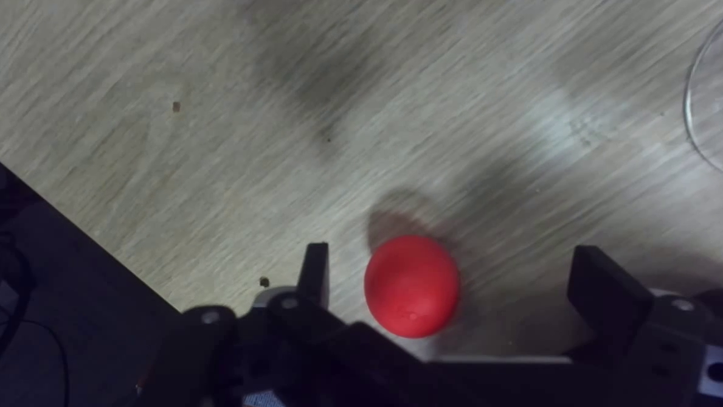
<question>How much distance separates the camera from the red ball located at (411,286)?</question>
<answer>0.168 metres</answer>
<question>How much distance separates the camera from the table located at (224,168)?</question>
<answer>0.195 metres</answer>
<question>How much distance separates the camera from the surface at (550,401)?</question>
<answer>0.084 metres</answer>
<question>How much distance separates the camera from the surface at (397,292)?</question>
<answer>0.169 metres</answer>
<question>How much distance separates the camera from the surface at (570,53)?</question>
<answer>0.165 metres</answer>
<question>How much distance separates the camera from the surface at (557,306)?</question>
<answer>0.207 metres</answer>
